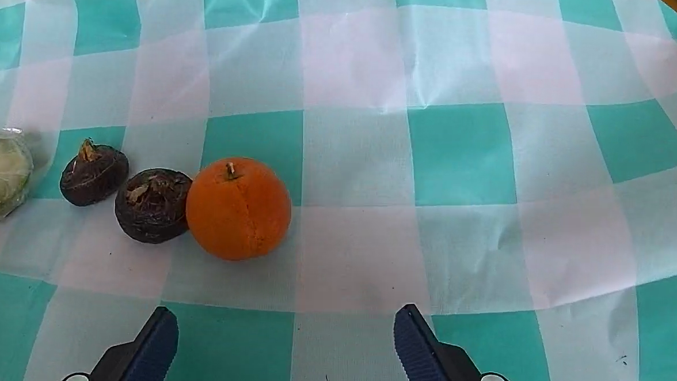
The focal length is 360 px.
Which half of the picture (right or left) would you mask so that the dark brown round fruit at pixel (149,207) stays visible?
right
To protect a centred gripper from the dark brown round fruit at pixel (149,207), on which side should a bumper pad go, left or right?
left
